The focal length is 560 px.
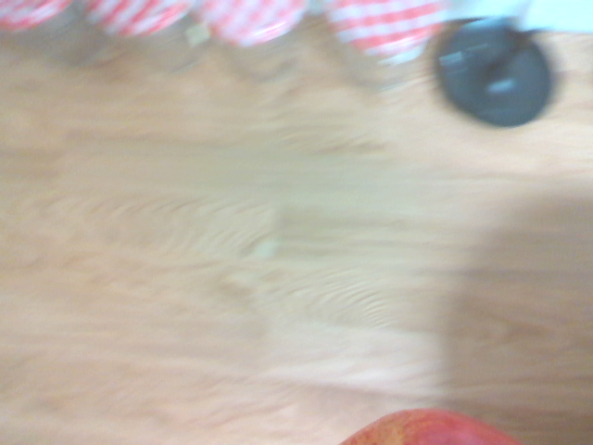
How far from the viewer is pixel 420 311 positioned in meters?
0.477

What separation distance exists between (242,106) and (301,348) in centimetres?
22.2

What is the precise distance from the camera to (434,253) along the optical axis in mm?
485

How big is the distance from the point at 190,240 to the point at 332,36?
0.747ft

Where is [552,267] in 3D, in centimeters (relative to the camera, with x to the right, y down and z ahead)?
(21.6, 4.2, 48.0)

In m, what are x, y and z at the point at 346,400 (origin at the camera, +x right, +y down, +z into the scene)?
(0.041, 0.152, 0.466)

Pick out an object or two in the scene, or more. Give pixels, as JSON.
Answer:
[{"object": "jars", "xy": [249, 17]}]

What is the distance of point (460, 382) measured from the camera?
0.466 metres

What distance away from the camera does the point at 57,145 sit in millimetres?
510

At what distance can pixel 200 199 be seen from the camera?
1.635 feet

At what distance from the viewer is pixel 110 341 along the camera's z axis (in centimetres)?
47.8

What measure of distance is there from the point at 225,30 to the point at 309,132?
11.3 centimetres

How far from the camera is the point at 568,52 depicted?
20.18 inches

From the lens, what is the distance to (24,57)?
526mm

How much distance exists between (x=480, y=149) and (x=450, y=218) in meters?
0.068
